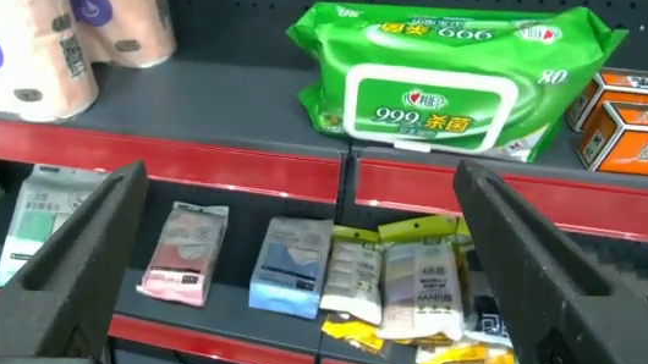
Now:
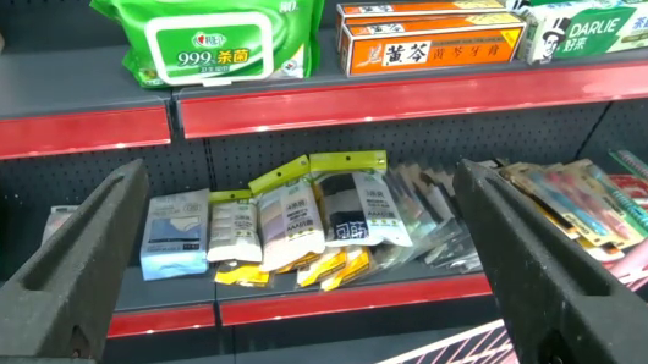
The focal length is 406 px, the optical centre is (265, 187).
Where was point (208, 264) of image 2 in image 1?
[318, 309]
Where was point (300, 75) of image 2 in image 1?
[523, 157]
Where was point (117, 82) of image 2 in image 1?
[289, 118]
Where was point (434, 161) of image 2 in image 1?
[619, 254]
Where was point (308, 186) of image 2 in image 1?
[451, 251]
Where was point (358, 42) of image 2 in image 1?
[631, 132]
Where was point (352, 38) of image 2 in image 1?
[624, 126]
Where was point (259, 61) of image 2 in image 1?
[480, 135]
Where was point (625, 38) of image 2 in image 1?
out of view
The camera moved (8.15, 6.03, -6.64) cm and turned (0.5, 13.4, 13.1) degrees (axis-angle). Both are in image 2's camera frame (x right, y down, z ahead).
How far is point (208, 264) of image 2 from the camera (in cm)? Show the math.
Same point in image 1: (318, 309)
Lens distortion: small
Without the rotation = (318, 309) rotated by (-0.5, -13.4, -13.1) degrees = (250, 307)
Shift in y = 307 - 264 = 43 px
Pixels from centre = 307 - 187 = 120 px
Depth = (focal length * move down - pixels from centre * move ahead) / shift = (406 * 6.03 - 120 * (-6.64)) / 43 = (2448.18 - (-796.8)) / 43 = 3244.98 / 43 = 75.5 cm
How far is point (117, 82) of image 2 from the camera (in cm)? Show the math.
Same point in image 1: (289, 118)
Lens distortion: small
Without the rotation = (289, 118) rotated by (-0.5, -13.4, -13.1) degrees = (178, 128)
Shift in x = 178 - 117 = 61 px
Pixels from centre = 178 - 265 = -87 px
Depth = (focal length * move right - pixels from centre * move ahead) / shift = (406 * 8.15 - (-87) * (-6.64)) / 61 = (3308.9 - 577.68) / 61 = 2731.22 / 61 = 44.8 cm
